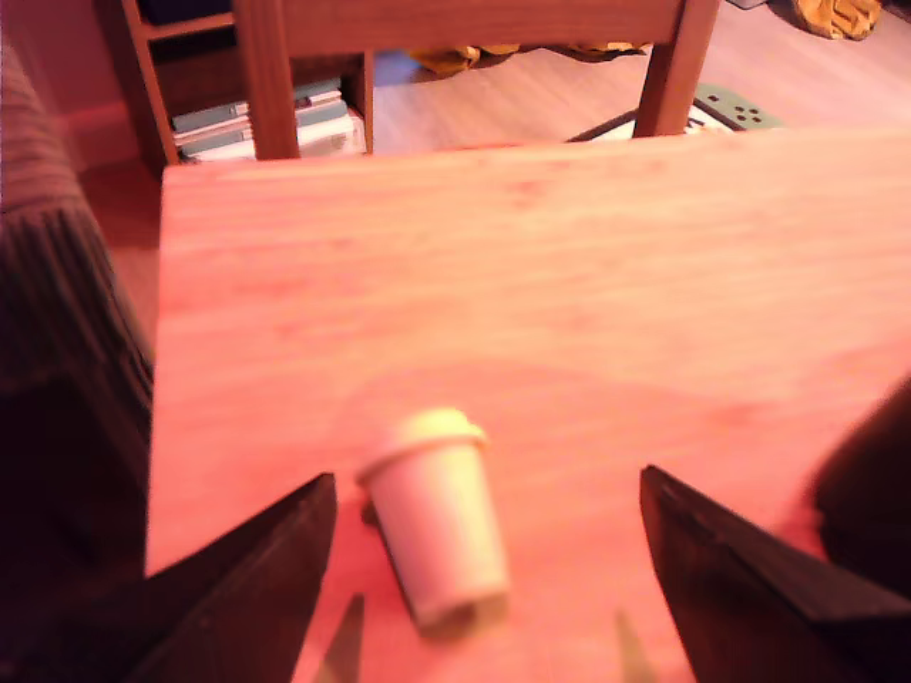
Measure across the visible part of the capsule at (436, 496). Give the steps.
Physical size ≈ 5.7 cm
Opposite edges: (406, 418), (485, 620)
Apparent size = √((485 − 406)² + (620 − 418)²) = 217 px
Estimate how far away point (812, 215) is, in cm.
29.2
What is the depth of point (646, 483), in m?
0.12
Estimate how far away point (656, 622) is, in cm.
17.0
